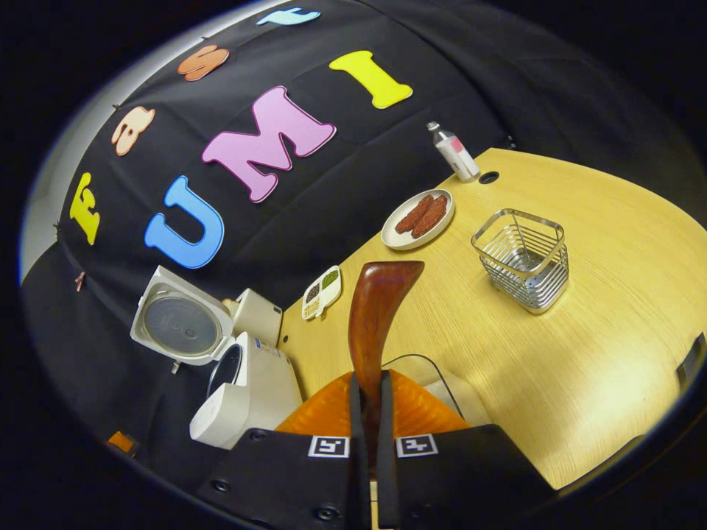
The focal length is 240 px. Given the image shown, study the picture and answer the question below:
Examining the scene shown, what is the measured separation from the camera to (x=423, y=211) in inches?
21.23

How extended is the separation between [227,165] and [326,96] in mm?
395

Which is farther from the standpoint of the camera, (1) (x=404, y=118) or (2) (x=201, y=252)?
(2) (x=201, y=252)

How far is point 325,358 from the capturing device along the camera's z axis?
1.494ft

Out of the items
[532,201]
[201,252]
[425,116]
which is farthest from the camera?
[201,252]

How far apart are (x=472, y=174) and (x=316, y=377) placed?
2.043ft

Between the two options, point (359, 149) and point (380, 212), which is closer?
point (359, 149)

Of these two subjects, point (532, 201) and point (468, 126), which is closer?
point (532, 201)

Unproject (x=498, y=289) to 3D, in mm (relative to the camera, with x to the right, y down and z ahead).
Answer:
(198, 38, 279)

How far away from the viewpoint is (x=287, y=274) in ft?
2.713

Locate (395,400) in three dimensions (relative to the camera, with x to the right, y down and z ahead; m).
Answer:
(0.020, 0.077, 0.099)

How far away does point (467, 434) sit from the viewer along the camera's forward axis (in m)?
0.057

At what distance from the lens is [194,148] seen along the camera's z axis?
1.805 ft

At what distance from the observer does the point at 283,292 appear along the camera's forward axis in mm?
862

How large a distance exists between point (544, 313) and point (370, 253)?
46.9cm

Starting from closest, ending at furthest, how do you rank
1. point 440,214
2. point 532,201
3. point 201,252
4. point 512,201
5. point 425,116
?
point 532,201 → point 512,201 → point 440,214 → point 425,116 → point 201,252

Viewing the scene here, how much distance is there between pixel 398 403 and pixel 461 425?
3.5cm

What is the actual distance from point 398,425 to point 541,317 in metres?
0.235

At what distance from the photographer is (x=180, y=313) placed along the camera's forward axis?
0.423 meters

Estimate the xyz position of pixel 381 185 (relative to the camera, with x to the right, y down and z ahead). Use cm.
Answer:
(8.8, -28.8, 71.3)

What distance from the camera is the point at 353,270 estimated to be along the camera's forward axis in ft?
2.064

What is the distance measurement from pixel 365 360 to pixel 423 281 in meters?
0.324

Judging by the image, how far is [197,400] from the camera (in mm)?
807
